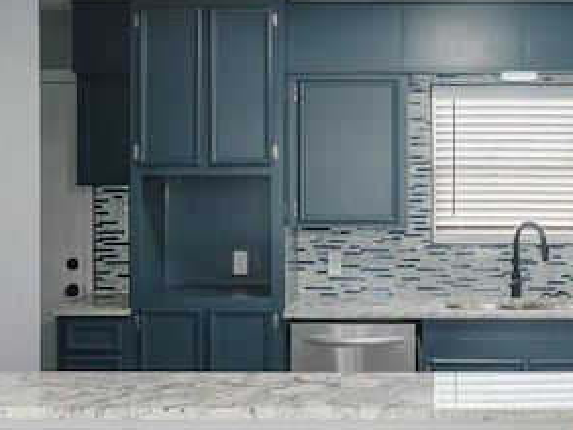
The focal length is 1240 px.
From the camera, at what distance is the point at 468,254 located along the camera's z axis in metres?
6.20

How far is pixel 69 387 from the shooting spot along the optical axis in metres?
2.89

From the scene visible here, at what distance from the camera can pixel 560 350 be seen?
5598 millimetres

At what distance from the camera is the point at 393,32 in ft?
19.4

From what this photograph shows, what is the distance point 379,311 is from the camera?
18.7 ft

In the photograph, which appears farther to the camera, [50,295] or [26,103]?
[50,295]

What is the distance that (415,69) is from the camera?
5882mm

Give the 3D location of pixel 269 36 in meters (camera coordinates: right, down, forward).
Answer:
(-0.07, -0.82, 5.70)

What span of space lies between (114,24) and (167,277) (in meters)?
1.25

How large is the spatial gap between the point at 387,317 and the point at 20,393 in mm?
2973

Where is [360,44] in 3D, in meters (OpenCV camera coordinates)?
(0.35, -0.81, 5.90)

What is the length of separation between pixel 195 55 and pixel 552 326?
2.05 metres

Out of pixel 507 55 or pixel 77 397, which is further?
pixel 507 55

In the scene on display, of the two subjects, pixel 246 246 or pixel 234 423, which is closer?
pixel 234 423

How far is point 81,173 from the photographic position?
609 centimetres

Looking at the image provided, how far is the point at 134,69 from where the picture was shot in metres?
5.76

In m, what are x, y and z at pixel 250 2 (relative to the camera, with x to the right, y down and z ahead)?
(-0.16, -0.97, 5.71)

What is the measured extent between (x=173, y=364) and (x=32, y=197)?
180 centimetres

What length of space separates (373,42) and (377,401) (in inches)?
137

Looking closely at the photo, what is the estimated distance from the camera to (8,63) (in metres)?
4.02

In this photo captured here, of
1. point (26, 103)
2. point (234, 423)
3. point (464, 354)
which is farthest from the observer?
point (464, 354)

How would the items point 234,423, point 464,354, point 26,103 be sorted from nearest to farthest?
point 234,423, point 26,103, point 464,354

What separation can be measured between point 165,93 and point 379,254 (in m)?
1.37
